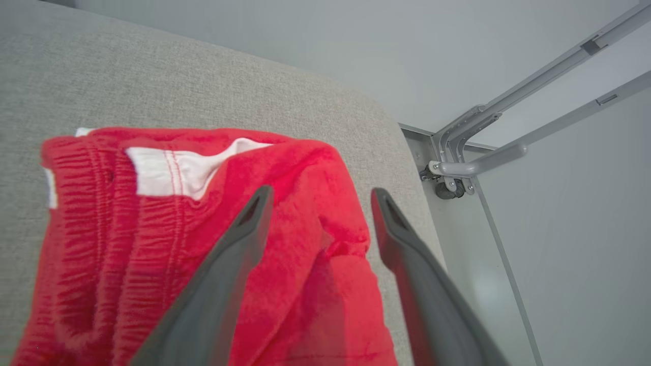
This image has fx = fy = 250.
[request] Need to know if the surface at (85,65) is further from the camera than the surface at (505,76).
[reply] no
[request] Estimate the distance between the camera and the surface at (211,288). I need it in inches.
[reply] ~2.5 inches
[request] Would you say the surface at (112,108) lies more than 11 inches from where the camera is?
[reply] no
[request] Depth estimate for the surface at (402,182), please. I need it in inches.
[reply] ~9.2 inches
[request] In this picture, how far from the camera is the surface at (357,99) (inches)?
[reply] ~10.0 inches
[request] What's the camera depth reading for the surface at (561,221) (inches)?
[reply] ~24.3 inches
